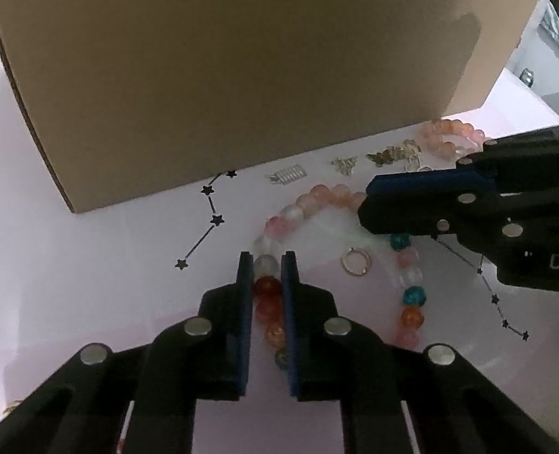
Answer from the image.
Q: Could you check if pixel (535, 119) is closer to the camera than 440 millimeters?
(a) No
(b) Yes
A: b
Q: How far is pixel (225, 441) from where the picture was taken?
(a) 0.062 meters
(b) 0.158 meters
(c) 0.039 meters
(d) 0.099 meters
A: d
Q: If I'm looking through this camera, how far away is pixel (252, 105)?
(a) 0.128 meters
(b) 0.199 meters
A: a
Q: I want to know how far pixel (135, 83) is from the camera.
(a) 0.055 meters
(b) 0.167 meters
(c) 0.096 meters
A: c
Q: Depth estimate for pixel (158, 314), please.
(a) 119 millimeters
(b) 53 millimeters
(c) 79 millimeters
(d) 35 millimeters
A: a
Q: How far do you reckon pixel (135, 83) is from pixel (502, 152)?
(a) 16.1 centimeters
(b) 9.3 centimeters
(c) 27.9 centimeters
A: a
